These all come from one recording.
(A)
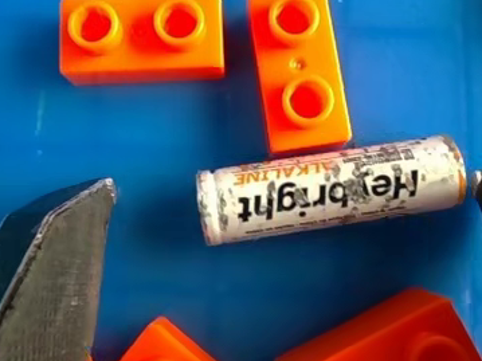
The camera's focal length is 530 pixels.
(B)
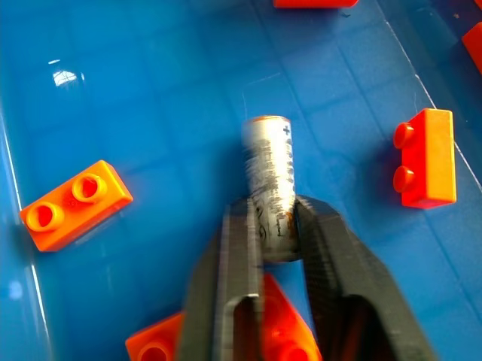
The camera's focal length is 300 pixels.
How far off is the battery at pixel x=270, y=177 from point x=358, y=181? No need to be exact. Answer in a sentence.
The vector from point x=358, y=181 to the battery at pixel x=270, y=177 has a length of 4 cm.
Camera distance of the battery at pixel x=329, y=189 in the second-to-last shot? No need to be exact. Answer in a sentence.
From the lens, the battery at pixel x=329, y=189 in the second-to-last shot is about 9 cm away.
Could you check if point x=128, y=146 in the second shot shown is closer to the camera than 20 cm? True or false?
true
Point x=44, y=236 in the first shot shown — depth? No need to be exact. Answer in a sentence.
The camera depth at point x=44, y=236 in the first shot shown is 7 cm.
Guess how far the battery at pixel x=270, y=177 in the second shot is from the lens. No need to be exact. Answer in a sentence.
The battery at pixel x=270, y=177 in the second shot lies at roughly 9 cm from the camera.
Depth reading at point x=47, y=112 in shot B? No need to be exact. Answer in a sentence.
The z-distance from the camera to point x=47, y=112 in shot B is 11 cm.
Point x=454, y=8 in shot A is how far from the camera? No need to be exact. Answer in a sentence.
Point x=454, y=8 in shot A has a depth from the camera of 11 cm.
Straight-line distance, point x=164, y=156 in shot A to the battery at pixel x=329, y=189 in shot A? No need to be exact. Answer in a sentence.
In the real scene, point x=164, y=156 in shot A and the battery at pixel x=329, y=189 in shot A are separated by 3 cm, point to point.
